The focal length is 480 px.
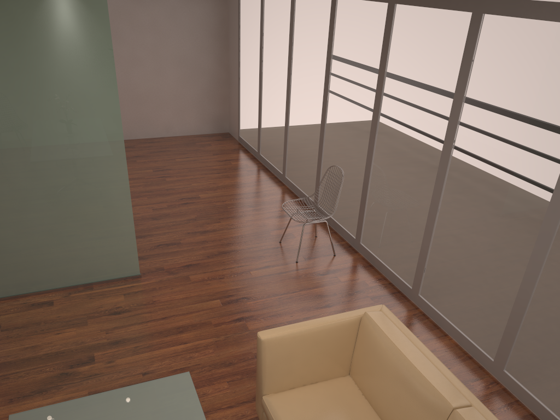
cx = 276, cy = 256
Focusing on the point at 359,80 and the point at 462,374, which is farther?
the point at 359,80

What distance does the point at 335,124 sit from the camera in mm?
5252

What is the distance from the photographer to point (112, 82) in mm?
3730

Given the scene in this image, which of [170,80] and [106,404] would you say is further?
[170,80]

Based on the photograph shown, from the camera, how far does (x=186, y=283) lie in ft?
15.0

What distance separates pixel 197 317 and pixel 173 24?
5663 millimetres

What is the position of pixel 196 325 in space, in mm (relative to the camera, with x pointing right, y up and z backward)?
(-669, -571, -4042)

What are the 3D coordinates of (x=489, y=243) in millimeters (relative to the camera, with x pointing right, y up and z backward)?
(1533, 96, -3479)

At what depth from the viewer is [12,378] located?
3436 mm

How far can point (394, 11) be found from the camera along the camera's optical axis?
13.3ft

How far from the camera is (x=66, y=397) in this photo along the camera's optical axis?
10.8 ft

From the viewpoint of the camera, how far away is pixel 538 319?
10.5ft

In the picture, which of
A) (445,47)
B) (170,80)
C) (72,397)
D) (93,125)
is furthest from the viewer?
(170,80)

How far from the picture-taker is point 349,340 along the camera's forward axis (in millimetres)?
2955

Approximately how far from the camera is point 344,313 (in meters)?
2.94

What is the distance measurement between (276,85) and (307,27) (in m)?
1.15

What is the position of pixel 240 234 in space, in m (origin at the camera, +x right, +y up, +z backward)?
(-0.41, 0.25, -5.47)

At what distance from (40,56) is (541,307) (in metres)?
3.87

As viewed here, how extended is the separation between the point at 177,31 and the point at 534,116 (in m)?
6.44

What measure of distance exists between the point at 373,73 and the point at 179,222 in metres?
2.70

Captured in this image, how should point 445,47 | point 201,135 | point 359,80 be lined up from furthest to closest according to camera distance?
point 201,135, point 359,80, point 445,47

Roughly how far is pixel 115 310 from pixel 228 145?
479 cm

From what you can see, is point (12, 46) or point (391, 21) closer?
point (12, 46)
